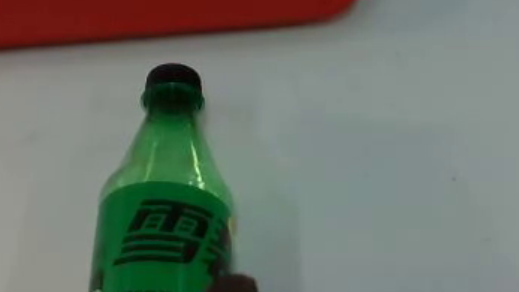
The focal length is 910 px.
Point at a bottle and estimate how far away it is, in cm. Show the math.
Position in the image: (162, 234)
Edges: (96, 238), (231, 254)
Size in the image = sqrt((231 - 96)^2 + (254 - 238)^2) = 136 px
Physical size: about 5.7 cm
Distance from the camera = focal length * physical size / size in the image = 910 * 5.7 / 136 = 38.1 cm
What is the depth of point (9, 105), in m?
0.501
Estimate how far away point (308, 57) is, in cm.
51.3
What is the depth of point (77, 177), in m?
0.469
